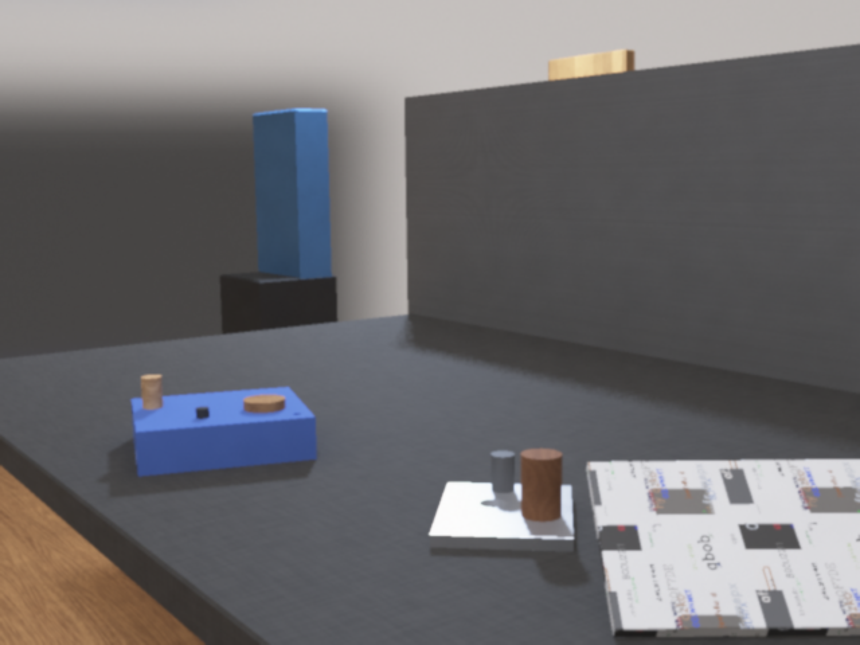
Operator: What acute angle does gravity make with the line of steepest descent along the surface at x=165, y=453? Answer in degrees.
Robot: 0
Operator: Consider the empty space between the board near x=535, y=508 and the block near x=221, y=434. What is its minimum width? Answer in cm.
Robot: 14
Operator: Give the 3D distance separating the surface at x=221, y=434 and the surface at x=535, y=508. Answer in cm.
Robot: 28
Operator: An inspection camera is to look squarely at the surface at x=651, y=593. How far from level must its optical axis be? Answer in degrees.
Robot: 60
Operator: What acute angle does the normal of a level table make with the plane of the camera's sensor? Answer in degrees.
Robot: 8
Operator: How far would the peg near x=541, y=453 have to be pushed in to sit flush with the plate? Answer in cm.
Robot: 4
